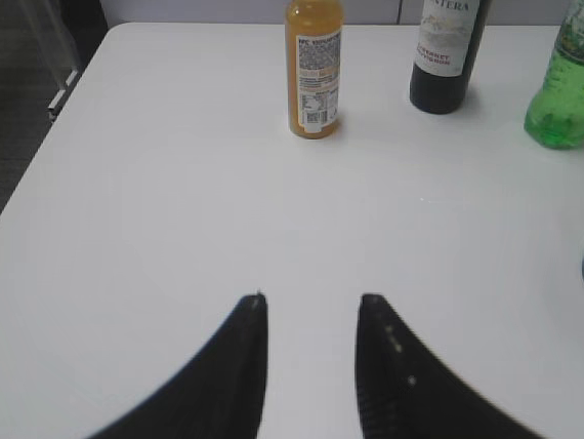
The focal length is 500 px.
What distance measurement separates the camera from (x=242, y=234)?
42.6 centimetres

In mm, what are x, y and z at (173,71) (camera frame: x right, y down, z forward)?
(-139, -175, 591)

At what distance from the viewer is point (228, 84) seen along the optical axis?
0.570m

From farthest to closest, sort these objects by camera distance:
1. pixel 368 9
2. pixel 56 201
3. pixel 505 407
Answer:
pixel 368 9 → pixel 56 201 → pixel 505 407

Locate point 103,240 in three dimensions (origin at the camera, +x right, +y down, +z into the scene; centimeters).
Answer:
(-15.7, 1.7, 42.8)

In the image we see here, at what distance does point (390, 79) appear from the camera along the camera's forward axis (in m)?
0.569

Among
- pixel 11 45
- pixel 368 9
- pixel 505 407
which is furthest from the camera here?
pixel 11 45

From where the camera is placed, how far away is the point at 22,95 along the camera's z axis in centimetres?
172.4

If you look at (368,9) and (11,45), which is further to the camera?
(11,45)

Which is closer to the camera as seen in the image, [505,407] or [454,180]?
[505,407]

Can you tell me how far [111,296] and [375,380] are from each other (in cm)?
33.3

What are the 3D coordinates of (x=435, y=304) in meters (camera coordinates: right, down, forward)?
(0.107, 0.063, 0.376)

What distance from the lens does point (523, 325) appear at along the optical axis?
14.26 inches

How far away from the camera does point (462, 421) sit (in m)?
0.070

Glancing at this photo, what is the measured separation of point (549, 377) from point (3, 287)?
1.319 feet

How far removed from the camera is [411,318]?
369 millimetres

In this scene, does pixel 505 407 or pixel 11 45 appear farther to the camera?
pixel 11 45

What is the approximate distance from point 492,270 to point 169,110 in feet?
1.185

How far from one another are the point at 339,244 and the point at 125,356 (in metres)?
0.181

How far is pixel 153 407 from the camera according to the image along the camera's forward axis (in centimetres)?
7.4

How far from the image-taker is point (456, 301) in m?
0.377

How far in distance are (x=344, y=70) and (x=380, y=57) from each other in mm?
52
